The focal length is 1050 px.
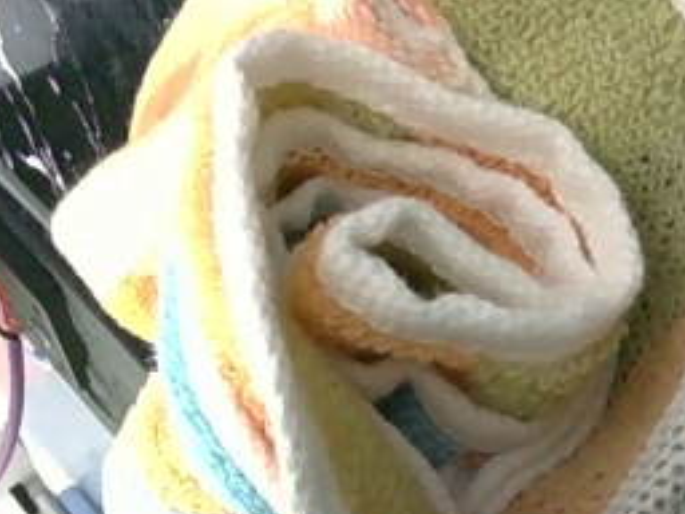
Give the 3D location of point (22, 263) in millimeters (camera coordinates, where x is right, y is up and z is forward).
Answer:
(-116, -3, 398)

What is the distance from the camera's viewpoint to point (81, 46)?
0.754 feet

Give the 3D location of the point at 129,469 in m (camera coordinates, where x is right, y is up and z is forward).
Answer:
(-0.031, -0.032, 0.158)

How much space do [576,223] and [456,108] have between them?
14mm

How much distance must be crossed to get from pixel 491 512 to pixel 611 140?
35 mm

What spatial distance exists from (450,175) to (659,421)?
28mm

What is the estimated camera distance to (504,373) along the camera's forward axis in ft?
0.290

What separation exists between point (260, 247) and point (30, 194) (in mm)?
284

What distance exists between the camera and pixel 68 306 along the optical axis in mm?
405

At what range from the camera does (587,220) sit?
0.089 metres

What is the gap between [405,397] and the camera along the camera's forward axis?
0.091 meters

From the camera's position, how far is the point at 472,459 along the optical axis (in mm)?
94

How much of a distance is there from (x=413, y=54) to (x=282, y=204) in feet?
0.057

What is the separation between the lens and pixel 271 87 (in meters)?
0.090

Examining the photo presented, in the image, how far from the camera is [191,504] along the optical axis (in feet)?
0.484

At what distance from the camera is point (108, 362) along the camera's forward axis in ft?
1.322

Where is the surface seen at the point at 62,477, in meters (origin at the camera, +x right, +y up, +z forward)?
(-0.211, -0.169, 0.809)
